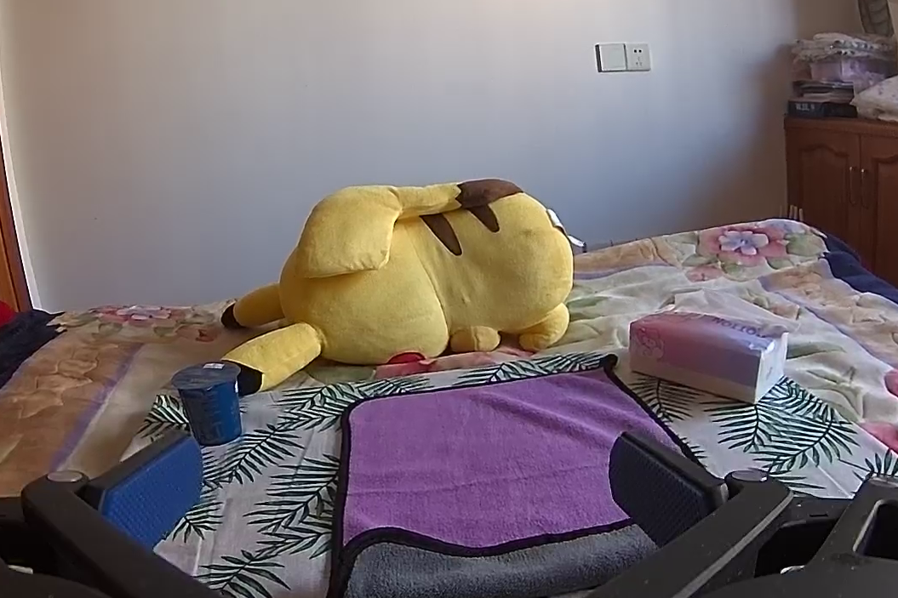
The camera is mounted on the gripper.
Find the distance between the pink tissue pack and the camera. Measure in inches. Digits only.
21.8
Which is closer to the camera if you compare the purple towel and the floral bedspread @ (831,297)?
purple towel
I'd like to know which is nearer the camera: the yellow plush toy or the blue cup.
blue cup
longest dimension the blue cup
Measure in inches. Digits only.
3.1
